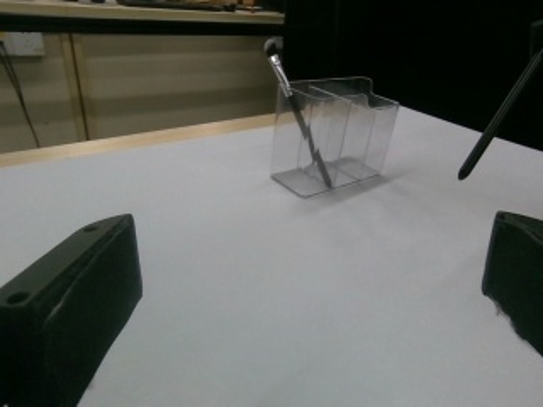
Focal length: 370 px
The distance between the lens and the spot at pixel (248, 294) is 24.7 cm.
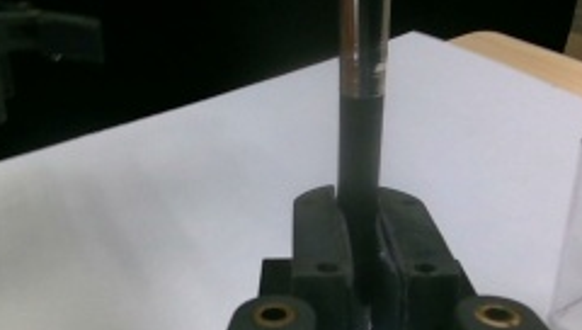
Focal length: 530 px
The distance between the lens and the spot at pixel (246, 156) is 41.8 cm.
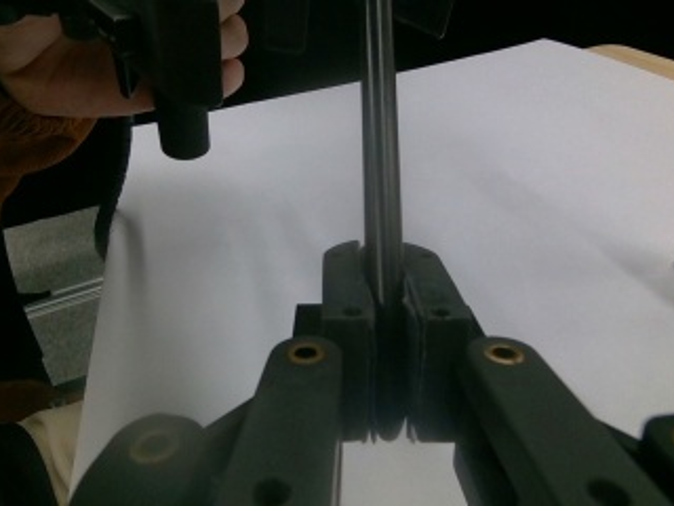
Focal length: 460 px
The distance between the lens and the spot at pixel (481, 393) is 6.3 cm.
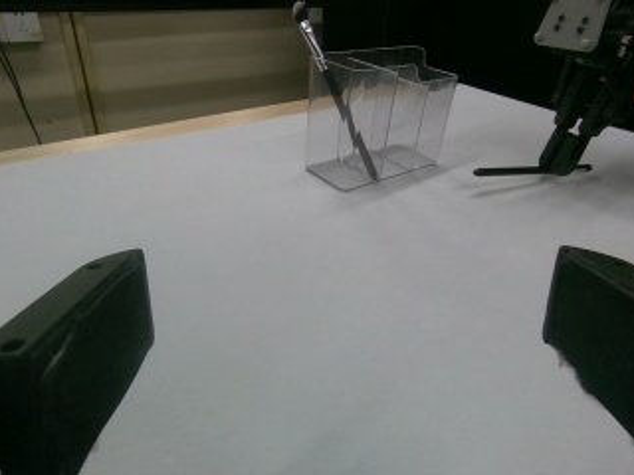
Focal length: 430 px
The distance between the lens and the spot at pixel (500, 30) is 111.5 cm.
